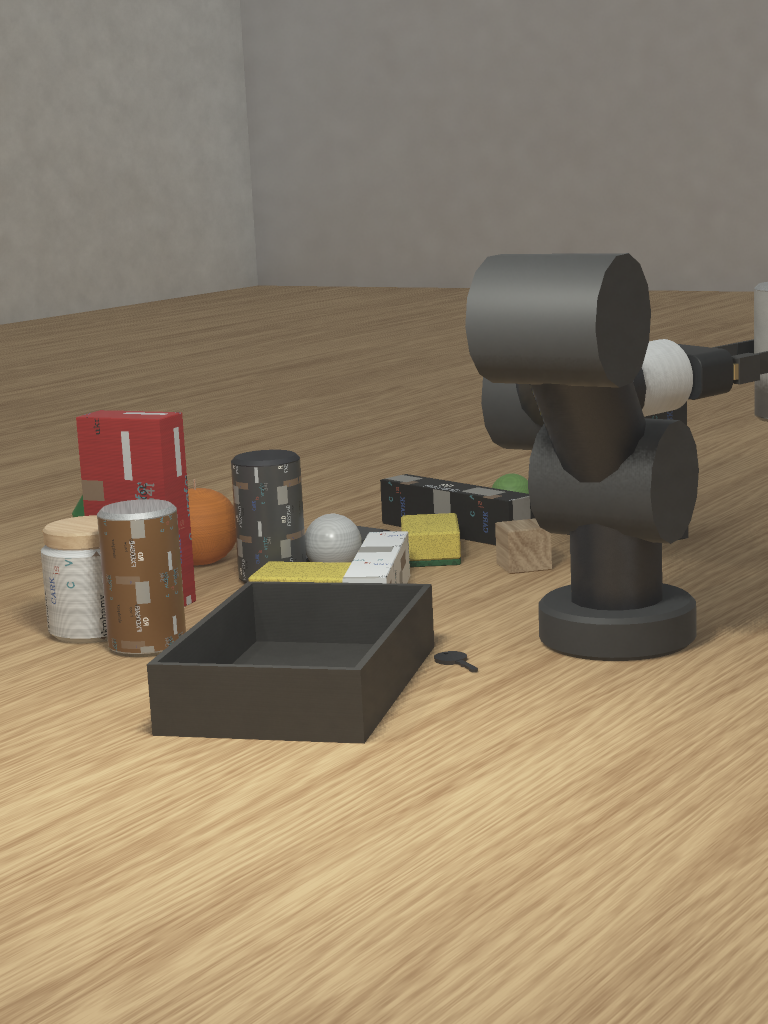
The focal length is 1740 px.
the can located at x=141, y=576 camera distance ... 5 ft
the ball located at x=332, y=539 ↔ the key located at x=454, y=659 distance ... 1 ft
estimated depth of the spot at x=123, y=999 ... 3 ft
camera depth of the ball located at x=332, y=539 ... 5 ft
estimated depth of the sponge located at x=433, y=539 ... 6 ft
estimated depth of the key located at x=454, y=659 ... 5 ft
